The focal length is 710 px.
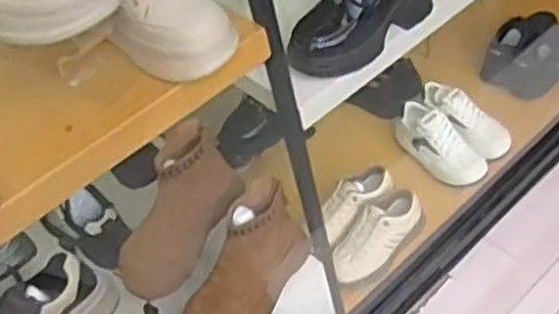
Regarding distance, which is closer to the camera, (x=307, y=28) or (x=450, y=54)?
(x=307, y=28)

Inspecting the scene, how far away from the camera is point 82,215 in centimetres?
118.3

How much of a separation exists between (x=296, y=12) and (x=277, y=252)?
1.186 feet

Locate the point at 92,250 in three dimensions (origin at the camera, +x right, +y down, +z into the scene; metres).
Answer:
(-0.291, 0.152, 1.171)

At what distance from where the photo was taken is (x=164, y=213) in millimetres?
1097

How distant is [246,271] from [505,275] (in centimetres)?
57.8

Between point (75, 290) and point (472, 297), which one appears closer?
point (75, 290)

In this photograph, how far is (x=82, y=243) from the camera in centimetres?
116.7

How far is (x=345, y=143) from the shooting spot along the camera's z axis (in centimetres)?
154.4

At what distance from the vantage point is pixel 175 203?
1102mm

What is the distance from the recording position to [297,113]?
0.917 m

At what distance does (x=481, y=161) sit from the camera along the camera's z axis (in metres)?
1.347

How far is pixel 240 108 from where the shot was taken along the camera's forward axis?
138.1 centimetres

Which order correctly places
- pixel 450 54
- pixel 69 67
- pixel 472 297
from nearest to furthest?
pixel 69 67, pixel 472 297, pixel 450 54

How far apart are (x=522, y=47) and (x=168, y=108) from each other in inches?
41.00

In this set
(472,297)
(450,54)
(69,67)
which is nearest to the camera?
(69,67)

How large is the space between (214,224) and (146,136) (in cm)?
37.3

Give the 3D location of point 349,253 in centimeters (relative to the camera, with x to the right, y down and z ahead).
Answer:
(12.7, 17.3, 126.0)

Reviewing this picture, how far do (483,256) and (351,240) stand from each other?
0.319 m

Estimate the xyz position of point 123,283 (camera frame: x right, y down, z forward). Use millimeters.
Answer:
(-225, 187, 1072)

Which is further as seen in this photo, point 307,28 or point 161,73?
point 307,28

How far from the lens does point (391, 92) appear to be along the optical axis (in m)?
1.569

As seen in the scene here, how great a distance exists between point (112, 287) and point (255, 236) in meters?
0.217
